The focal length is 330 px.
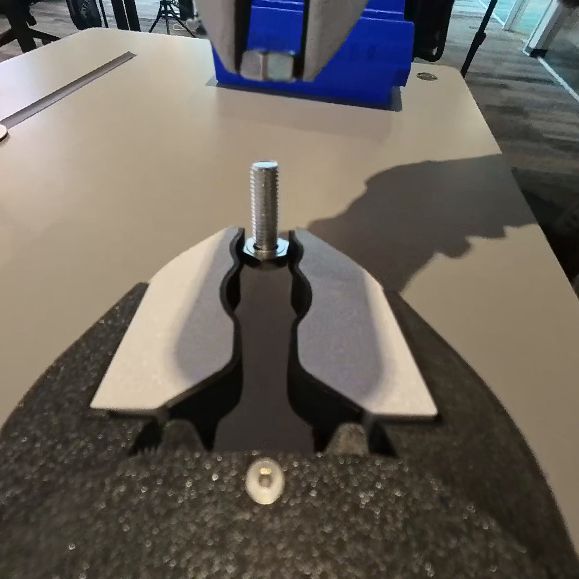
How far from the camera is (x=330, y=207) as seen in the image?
0.306 metres

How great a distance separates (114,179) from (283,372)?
0.254m

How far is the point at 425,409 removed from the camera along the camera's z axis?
0.225 feet

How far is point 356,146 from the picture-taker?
384mm

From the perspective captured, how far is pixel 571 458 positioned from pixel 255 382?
0.557 ft

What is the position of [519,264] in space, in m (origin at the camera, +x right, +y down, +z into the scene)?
(0.185, -0.023, 0.280)

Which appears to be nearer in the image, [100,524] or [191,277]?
[100,524]

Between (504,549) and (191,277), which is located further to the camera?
(191,277)

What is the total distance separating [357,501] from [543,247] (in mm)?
327

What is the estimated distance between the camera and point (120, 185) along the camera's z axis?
301 millimetres

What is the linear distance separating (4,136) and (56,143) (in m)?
0.060

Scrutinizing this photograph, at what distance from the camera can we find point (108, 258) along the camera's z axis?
24.5cm

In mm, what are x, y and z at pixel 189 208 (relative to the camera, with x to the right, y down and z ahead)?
(-93, -76, 288)

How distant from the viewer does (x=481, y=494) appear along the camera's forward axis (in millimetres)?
58

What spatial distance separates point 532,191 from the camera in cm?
168.9

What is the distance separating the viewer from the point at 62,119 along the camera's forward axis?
0.371 metres

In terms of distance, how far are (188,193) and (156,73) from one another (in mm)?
335

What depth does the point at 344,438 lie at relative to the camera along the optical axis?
62 millimetres

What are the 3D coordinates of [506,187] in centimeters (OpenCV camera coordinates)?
(22.4, -11.0, 35.0)

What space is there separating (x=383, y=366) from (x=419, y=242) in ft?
0.774
